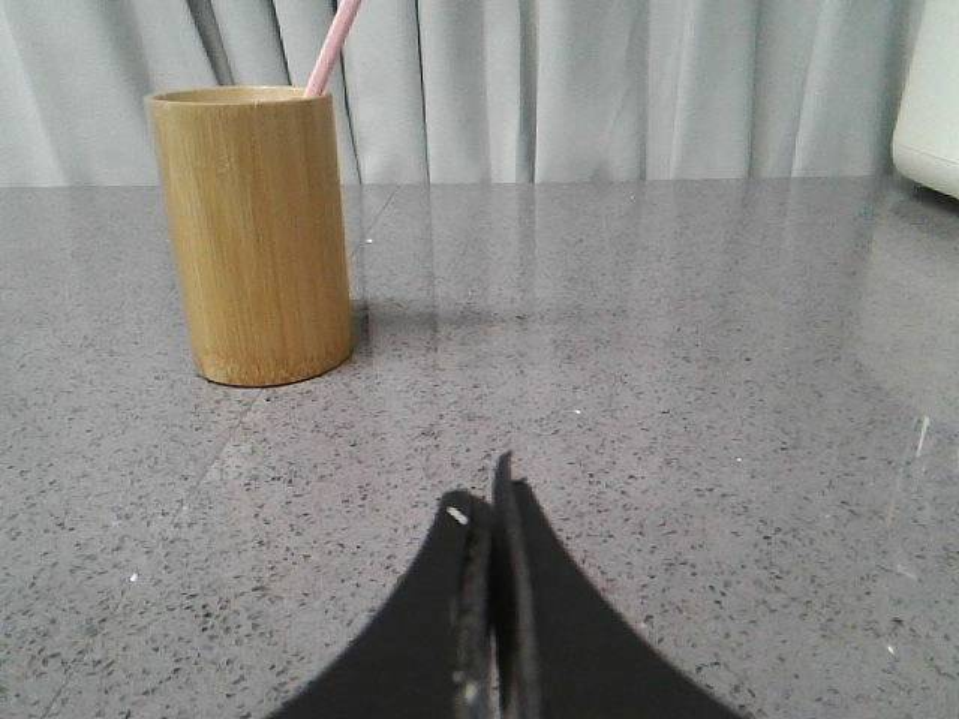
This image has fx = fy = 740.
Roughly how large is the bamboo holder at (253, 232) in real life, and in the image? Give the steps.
Real size ~ 15.1 cm
Opposite edges: (237, 87), (267, 385)
Apparent size = sqrt((267 - 237)**2 + (385 - 87)**2) = 300 px
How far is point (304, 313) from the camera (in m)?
0.349
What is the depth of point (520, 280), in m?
0.487
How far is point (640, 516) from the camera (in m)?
0.259
